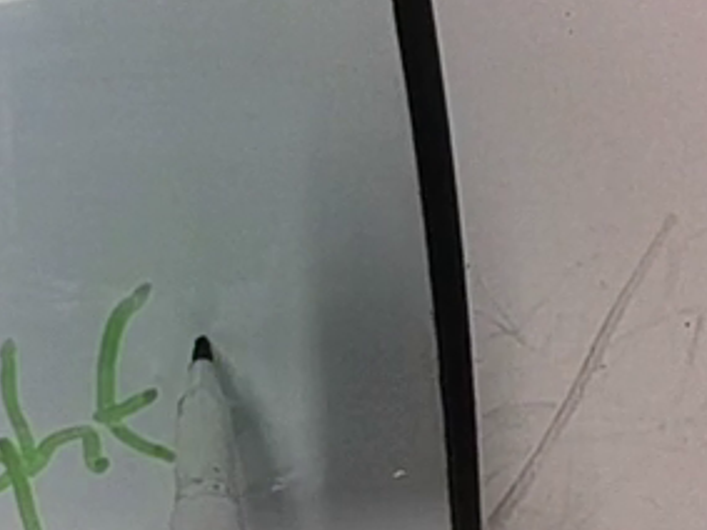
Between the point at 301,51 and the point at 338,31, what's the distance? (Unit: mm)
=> 6 mm
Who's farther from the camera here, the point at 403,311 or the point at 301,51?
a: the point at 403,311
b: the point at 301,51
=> a
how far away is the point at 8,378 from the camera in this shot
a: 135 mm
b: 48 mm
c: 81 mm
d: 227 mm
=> a
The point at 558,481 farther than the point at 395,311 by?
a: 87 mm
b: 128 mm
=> b
